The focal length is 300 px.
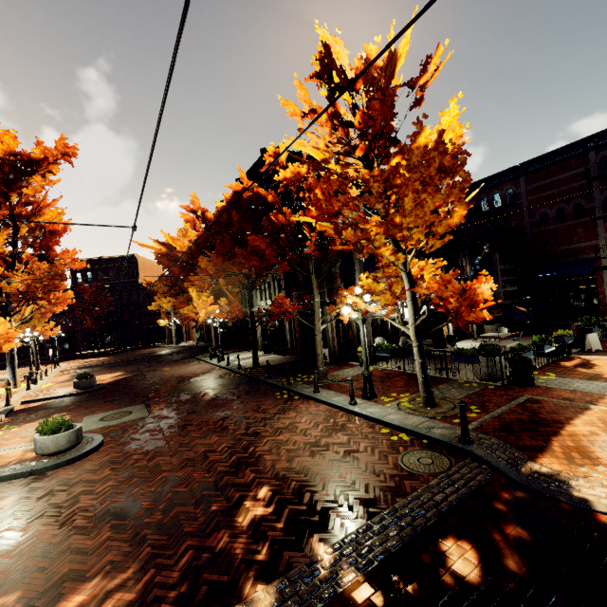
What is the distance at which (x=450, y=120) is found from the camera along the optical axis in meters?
6.64

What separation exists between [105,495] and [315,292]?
9.68 meters

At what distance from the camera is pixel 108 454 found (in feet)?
26.1

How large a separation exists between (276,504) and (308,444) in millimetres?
2251

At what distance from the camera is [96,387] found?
16.7m

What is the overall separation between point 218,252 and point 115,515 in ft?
41.7

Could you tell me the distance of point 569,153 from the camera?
2088 centimetres

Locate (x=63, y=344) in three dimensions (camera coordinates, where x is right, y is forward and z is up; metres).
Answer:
(-36.24, 45.75, -6.22)

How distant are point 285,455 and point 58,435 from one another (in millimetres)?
5984

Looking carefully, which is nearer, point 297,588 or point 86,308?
point 297,588

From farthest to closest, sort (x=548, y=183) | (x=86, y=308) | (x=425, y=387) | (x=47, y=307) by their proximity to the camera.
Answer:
1. (x=86, y=308)
2. (x=548, y=183)
3. (x=47, y=307)
4. (x=425, y=387)

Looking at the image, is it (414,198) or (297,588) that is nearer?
(297,588)

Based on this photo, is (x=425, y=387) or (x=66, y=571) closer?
(x=66, y=571)

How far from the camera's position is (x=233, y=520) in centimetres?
492

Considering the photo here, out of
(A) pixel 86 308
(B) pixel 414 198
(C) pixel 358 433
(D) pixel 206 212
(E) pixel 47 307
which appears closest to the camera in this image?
(B) pixel 414 198

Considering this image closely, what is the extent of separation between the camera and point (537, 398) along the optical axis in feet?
28.0

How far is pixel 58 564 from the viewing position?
14.3ft

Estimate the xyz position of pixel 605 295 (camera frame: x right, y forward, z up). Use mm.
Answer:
(19828, 19922, 529)

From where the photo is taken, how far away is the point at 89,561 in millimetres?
4340

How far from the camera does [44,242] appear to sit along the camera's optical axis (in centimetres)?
1812

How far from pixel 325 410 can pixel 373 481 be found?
4.16 metres

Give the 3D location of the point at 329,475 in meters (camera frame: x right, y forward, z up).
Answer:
(0.51, 5.93, -3.37)

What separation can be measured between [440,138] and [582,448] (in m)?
6.86
